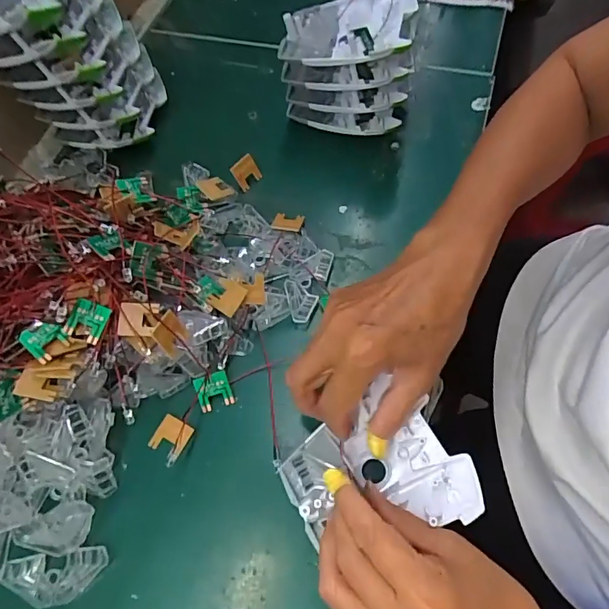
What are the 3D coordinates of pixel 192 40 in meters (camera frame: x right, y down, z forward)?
(-0.134, -0.317, 0.561)

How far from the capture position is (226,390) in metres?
0.345

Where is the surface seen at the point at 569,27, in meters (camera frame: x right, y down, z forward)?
(0.447, -0.467, 0.786)

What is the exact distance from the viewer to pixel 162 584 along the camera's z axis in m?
0.297

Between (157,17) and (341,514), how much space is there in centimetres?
60.1

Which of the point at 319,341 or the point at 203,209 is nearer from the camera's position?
the point at 319,341

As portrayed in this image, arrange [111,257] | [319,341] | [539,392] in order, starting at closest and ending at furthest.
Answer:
[319,341]
[111,257]
[539,392]

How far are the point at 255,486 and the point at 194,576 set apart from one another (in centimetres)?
6.4

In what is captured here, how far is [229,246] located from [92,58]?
20.6cm

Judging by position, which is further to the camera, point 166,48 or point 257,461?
point 166,48

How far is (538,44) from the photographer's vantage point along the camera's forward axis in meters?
0.764

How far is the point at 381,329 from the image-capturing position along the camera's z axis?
0.259 m

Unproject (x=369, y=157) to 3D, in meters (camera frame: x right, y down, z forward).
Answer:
(0.064, -0.144, 0.460)

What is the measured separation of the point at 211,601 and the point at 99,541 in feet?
0.279

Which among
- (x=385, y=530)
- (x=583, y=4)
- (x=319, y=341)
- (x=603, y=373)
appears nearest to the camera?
(x=385, y=530)

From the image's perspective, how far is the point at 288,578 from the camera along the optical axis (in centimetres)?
29.4

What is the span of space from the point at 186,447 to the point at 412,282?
19.6 cm

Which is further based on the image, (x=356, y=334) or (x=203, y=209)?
(x=203, y=209)

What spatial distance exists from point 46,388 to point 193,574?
6.02 inches

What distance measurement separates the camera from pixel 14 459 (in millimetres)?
315

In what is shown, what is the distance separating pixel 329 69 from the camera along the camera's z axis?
0.400 metres

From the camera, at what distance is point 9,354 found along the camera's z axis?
1.003ft

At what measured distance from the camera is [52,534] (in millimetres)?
305
